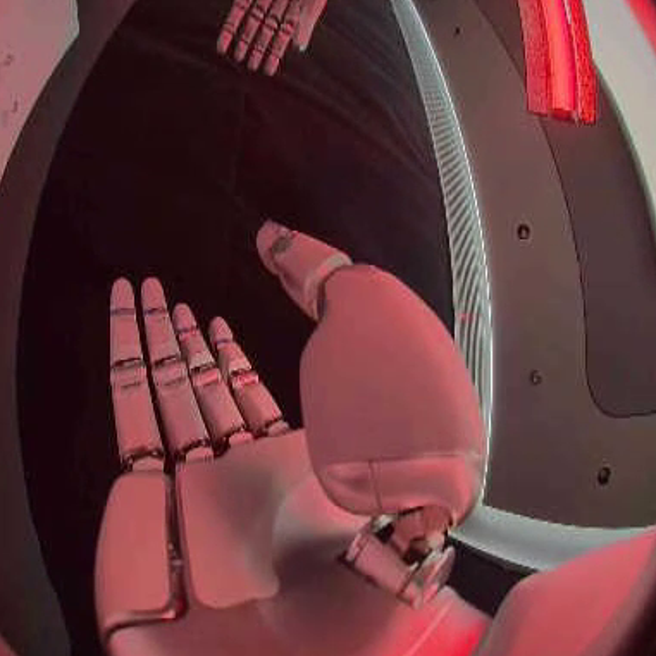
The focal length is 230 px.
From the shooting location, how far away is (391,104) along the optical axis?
1039 mm

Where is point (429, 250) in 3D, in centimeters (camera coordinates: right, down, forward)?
(50.0, -28.9, 105.0)

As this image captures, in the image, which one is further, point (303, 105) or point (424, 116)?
point (424, 116)

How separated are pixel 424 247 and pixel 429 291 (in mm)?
172

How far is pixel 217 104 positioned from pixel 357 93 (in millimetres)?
705

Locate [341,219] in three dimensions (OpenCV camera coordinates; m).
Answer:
(0.053, -0.302, 0.773)

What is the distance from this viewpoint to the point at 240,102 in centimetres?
58.1

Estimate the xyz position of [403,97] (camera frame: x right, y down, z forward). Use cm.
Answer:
(52.0, -112.5, 112.3)

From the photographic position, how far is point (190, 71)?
0.469 meters

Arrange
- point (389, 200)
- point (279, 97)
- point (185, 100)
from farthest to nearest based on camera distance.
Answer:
point (389, 200), point (279, 97), point (185, 100)

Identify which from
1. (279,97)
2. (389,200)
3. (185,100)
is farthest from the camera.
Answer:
(389,200)

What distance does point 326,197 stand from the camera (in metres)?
0.746

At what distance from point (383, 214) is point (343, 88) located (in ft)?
1.754

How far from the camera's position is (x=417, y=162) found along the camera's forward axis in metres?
1.091

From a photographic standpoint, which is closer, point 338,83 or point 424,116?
point 338,83

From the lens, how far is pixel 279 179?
0.653 metres

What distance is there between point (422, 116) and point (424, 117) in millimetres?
22

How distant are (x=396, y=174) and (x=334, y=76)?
0.480 meters

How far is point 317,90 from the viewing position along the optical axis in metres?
0.764

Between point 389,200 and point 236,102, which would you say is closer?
point 236,102

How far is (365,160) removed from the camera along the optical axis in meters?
0.872

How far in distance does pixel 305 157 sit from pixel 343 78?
530 millimetres

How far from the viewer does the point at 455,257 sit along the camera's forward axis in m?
1.115
